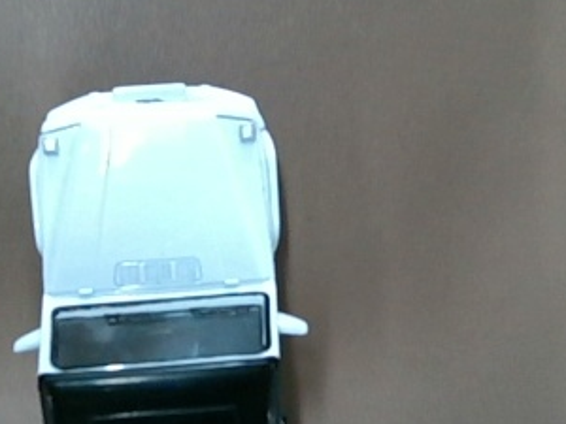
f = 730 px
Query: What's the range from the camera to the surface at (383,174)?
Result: 6.9 inches
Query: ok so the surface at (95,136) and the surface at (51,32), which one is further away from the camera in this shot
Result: the surface at (51,32)
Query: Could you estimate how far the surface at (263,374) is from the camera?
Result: 5.2 inches
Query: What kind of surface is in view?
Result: Plain brown surface
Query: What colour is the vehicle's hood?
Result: White
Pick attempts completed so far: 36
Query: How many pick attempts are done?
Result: 36 attempts
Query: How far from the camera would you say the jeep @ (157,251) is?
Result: 5.3 inches
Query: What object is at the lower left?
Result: Car
